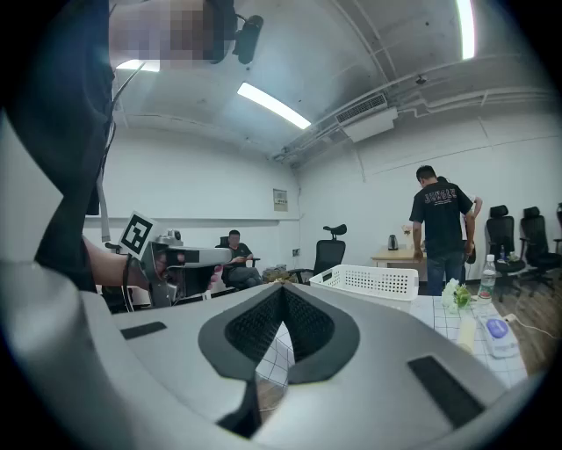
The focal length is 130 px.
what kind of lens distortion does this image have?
Strong fisheye, with dark corners
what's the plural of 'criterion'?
The plural of 'criterion' is 'criteria'.
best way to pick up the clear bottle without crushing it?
Grip the body gently, keep it upright
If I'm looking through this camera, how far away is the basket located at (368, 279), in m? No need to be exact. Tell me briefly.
The basket located at (368, 279) sits 0.5 m from the camera.
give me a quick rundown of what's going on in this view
A gripper is over a table in a white-walled room, with a white plastic basket and a clear bottle on the tabletop. Someone is close to the camera on the left, one person is seated at the back, and a person in a dark T-shirt stands on the right with someone partly hidden behind. There are several black office chairs around the room.
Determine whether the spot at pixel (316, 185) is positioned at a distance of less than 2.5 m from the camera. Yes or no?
No.
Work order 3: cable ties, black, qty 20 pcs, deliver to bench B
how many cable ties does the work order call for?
It calls for 20 pcs of black cable ties.
